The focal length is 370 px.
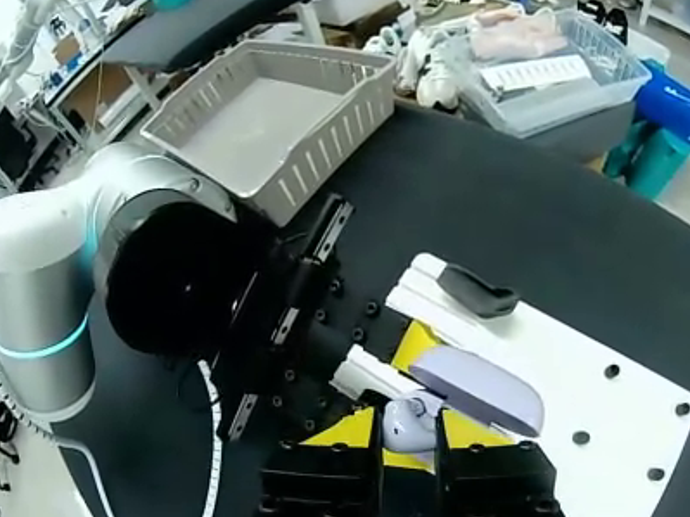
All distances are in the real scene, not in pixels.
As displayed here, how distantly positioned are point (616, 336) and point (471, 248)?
6.25 inches

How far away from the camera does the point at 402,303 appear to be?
31.1cm

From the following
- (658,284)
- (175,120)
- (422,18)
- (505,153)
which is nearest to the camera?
(658,284)

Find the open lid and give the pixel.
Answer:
(481,386)

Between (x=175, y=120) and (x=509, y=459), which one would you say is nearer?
(x=509, y=459)

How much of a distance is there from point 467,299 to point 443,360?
0.172m

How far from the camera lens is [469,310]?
0.947 ft

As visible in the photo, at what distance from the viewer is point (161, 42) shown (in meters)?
1.091

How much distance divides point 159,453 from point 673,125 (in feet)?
4.777

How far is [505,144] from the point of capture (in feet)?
1.233

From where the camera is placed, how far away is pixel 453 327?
286 millimetres

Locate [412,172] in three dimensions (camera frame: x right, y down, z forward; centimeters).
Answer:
(7.3, -9.6, 39.1)

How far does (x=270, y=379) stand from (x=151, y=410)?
0.286 m

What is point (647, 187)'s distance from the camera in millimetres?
961

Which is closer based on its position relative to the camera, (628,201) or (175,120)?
(628,201)

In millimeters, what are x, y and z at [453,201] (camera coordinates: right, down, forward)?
(110, -59, 357)

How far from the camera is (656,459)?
175mm

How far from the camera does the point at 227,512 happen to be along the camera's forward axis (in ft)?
0.889
